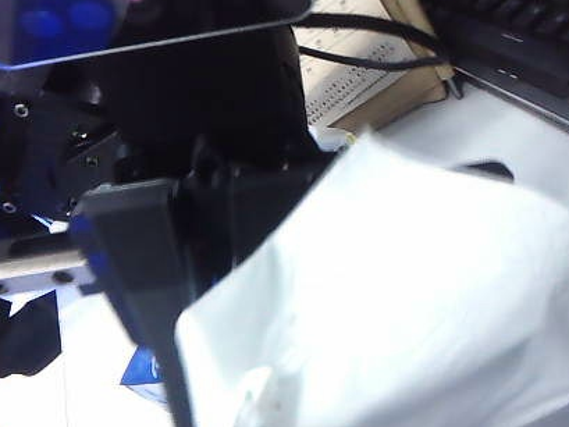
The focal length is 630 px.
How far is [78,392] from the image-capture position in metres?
0.45

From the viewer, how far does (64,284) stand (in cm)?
19.6

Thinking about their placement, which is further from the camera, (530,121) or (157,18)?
(530,121)

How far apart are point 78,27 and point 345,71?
0.28 m

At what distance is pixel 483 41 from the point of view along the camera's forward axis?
342 mm

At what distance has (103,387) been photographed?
436 mm

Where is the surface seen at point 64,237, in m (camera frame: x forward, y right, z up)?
(0.201, -0.068, -0.007)

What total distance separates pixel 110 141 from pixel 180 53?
4.13 inches

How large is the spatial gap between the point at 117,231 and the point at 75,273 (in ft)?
0.13

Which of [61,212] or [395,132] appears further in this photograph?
[395,132]

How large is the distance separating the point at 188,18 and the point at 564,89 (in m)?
0.22

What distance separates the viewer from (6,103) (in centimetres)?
24.6

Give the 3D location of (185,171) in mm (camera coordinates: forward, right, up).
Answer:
(188, -29, 12)

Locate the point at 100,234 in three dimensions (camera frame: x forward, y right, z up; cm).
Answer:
(16.4, -4.7, -0.5)

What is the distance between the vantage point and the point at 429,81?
387mm

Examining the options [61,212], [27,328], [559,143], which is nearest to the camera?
[61,212]

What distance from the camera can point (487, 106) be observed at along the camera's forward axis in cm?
36.3

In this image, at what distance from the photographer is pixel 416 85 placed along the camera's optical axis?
0.39 m

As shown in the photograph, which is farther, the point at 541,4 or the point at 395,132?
the point at 395,132

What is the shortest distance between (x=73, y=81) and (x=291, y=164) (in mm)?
121

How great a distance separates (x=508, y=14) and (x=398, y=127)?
0.319 feet

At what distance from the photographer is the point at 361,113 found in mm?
402

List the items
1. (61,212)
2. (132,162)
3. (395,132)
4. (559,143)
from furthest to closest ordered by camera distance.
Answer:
(395,132), (559,143), (61,212), (132,162)
